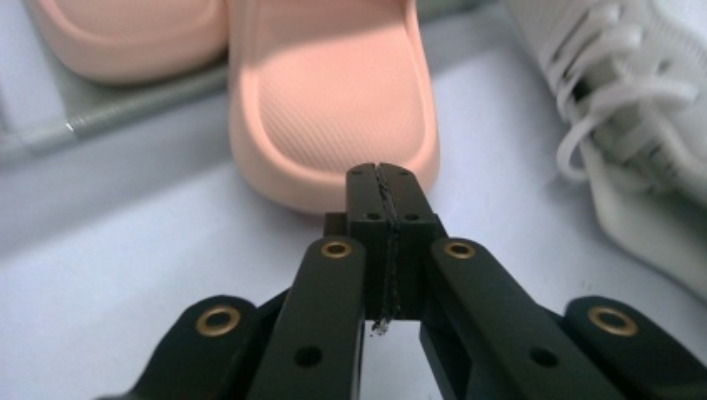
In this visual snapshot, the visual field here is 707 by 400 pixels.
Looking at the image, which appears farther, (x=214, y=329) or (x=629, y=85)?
(x=629, y=85)

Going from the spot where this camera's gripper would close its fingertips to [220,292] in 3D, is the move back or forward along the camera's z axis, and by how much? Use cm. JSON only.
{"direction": "forward", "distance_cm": 2.8}

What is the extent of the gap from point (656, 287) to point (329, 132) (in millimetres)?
161

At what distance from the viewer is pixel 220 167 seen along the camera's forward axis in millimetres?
167

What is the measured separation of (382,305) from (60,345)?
117 mm

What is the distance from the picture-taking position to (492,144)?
0.195 meters

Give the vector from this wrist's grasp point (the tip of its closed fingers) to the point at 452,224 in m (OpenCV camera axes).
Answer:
(0.036, 0.009, 0.055)

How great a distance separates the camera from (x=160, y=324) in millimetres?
131

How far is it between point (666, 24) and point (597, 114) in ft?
0.118

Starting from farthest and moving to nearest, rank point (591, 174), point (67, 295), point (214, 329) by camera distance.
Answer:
point (591, 174) → point (67, 295) → point (214, 329)

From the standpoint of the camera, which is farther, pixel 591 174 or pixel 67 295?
pixel 591 174

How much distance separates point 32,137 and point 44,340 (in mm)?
88

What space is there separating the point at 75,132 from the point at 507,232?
0.202 meters

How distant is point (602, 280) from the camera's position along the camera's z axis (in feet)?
0.522

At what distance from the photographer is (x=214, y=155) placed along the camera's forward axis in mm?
170

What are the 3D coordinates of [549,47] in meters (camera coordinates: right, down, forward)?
(0.097, -0.076, 0.178)

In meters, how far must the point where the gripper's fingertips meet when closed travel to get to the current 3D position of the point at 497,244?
0.078

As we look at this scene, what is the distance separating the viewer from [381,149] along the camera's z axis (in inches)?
5.57

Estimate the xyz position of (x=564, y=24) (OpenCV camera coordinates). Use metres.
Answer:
(0.098, -0.082, 0.166)

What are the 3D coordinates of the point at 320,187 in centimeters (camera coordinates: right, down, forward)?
(-1.1, -0.4, 12.5)

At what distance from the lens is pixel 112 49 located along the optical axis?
15.8 centimetres

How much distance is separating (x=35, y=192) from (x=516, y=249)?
8.20 inches

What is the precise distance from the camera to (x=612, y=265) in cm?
16.4

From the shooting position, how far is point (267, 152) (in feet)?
0.427

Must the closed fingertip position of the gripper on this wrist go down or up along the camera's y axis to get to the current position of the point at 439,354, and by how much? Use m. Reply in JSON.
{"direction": "down", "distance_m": 0.030}

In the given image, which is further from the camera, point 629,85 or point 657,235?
point 657,235

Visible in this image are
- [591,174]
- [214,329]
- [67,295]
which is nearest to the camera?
[214,329]
